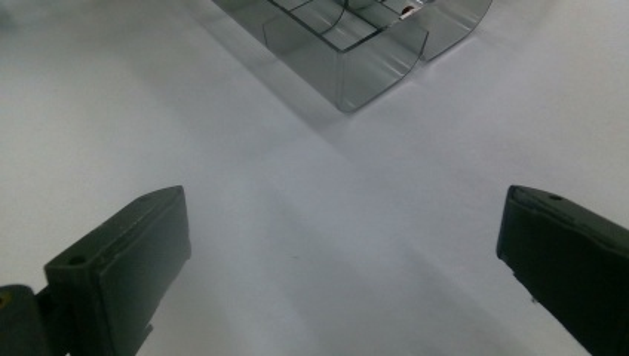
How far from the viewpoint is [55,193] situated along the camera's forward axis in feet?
0.496

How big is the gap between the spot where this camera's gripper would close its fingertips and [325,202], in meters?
0.033

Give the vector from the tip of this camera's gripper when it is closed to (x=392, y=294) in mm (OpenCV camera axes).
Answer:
(21, 39, 12)

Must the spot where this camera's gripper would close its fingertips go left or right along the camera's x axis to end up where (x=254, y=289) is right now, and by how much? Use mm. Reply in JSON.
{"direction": "left", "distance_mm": 32}

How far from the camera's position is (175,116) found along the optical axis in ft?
0.568

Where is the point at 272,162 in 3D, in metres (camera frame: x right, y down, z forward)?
(-0.020, -0.007, 0.156)

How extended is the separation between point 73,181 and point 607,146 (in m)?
0.259

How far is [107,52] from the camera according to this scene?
0.661 feet

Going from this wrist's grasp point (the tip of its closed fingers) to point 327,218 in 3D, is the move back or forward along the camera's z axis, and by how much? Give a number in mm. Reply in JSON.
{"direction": "forward", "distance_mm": 28}

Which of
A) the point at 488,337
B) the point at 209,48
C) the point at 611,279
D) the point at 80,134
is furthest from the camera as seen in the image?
the point at 209,48

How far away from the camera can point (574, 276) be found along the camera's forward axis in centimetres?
6.8

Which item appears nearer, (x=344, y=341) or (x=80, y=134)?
(x=344, y=341)

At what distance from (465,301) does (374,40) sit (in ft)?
0.361

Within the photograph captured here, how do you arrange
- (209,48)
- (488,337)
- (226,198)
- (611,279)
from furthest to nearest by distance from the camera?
1. (209,48)
2. (226,198)
3. (488,337)
4. (611,279)

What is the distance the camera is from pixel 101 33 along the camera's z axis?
8.32 inches

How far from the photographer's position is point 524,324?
4.62 inches

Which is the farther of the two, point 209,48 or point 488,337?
point 209,48

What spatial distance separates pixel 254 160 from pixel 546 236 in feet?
0.391

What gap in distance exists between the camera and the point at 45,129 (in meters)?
0.171

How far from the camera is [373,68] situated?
153mm

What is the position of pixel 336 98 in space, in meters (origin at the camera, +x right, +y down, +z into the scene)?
(0.011, -0.038, 0.156)

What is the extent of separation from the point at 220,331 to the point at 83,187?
97 millimetres

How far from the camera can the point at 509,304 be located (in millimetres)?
121

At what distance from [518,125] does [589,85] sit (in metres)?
0.054

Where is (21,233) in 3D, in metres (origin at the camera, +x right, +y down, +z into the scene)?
(-0.129, 0.025, 0.141)

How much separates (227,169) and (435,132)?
104 millimetres

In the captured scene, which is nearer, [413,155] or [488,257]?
[488,257]
